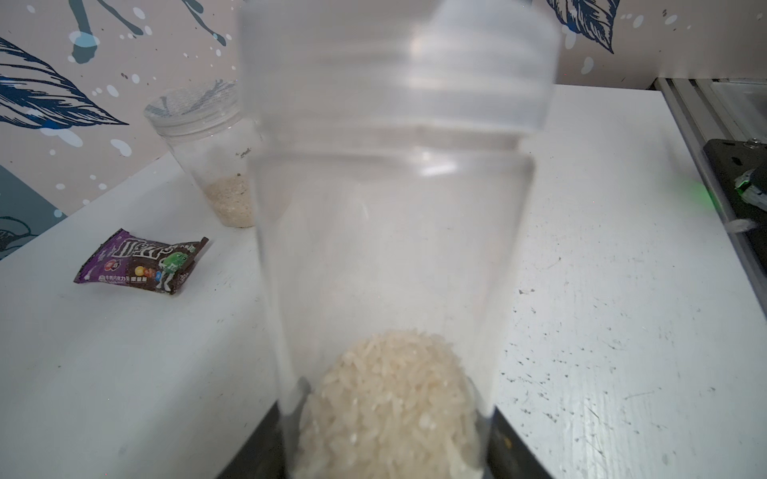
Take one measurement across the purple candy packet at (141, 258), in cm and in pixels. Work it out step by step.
Actual size ≈ 4.7 cm
Edge pixels: (138, 288), (143, 239)
Size in pixels = √((143 − 138)² + (288 − 239)²) = 49 px
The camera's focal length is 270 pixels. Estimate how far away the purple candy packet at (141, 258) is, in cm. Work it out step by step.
Distance from the camera = focal length × actual size / size in pixels = 270 × 4.7 / 49 = 25.9 cm
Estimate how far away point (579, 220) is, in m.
0.271
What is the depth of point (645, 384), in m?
0.177
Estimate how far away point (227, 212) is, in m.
0.291
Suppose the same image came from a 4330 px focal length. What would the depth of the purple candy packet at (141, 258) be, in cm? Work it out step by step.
Distance from the camera = focal length × actual size / size in pixels = 4330 × 4.7 / 49 = 415.3 cm
